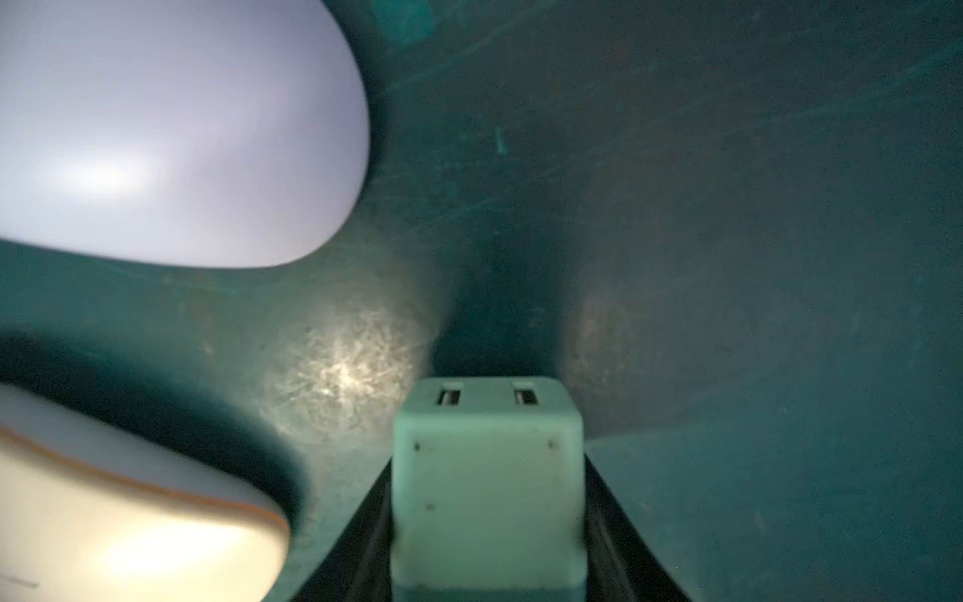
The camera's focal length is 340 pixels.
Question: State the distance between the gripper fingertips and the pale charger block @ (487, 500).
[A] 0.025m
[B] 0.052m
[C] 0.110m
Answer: [A]

